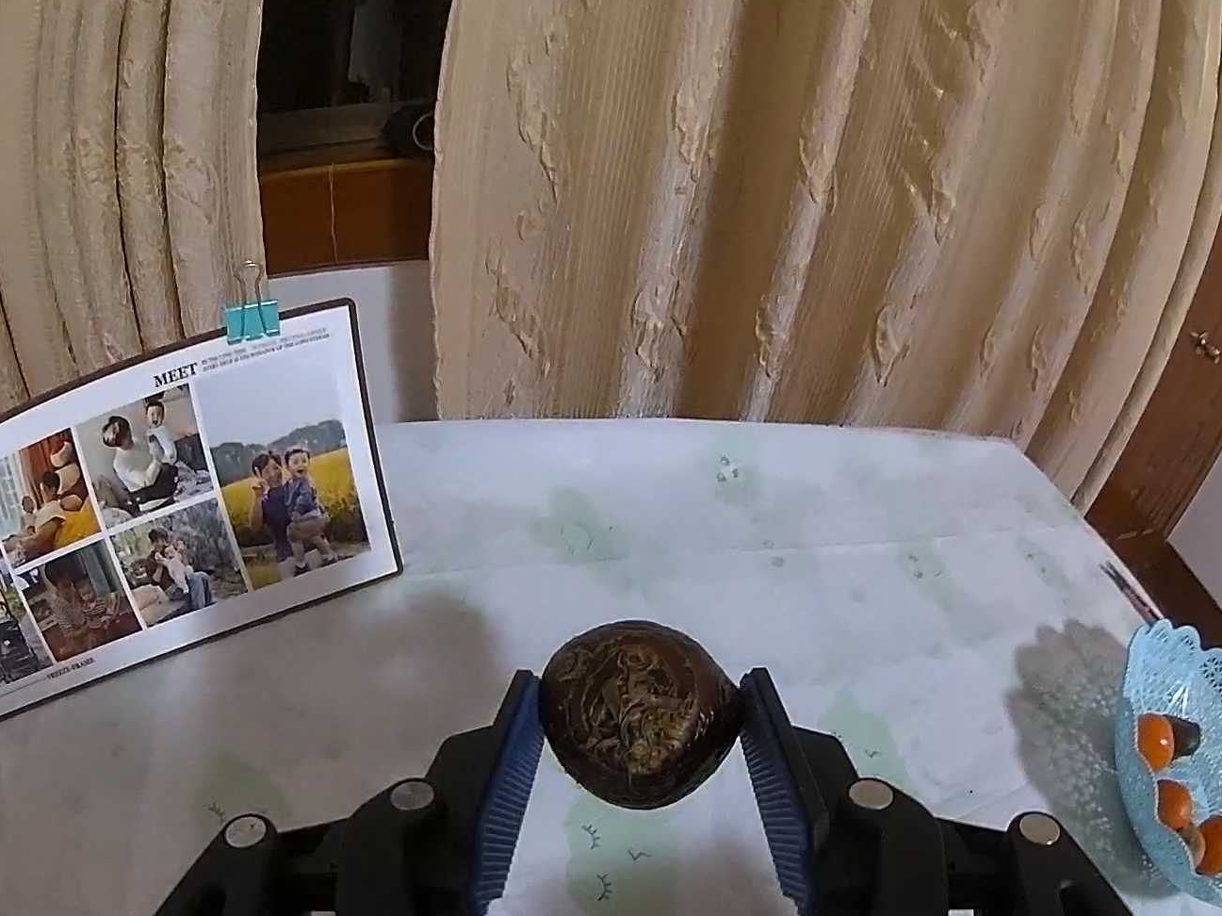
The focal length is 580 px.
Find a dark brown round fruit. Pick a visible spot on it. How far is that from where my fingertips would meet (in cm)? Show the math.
Where the fingertips would meet: pixel (641, 687), depth: about 13.1 cm
Dark brown round fruit: pixel (639, 711), depth: about 10.8 cm
Ahead = object depth - fingertip depth = 10.8 - 13.1 = -2.3 cm
Right of the fingertips: about 0.0 cm
Down from the fingertips: about -0.1 cm
Distance = sqrt(ahead^2 + right^2 + down^2) = sqrt((-2.3)^2 + 0.0^2 + (-0.1)^2) = 2.3 cm
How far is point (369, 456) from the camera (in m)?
0.26
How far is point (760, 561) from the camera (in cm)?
33.9
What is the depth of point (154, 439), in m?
0.19
